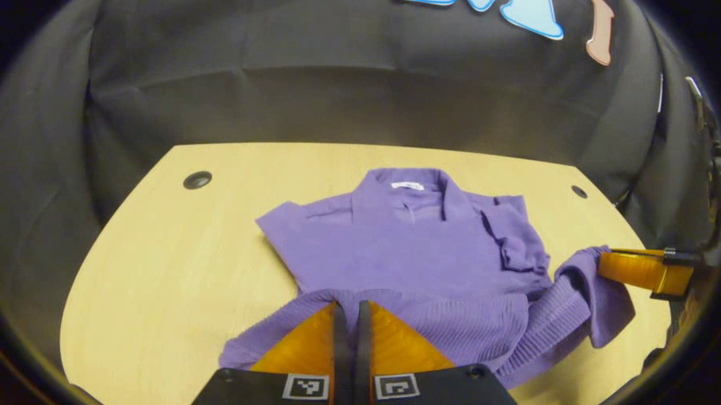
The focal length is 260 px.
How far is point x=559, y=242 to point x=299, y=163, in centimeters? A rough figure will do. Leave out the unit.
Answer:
52
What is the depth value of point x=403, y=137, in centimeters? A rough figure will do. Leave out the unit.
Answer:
53
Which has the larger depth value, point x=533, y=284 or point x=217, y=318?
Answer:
point x=533, y=284
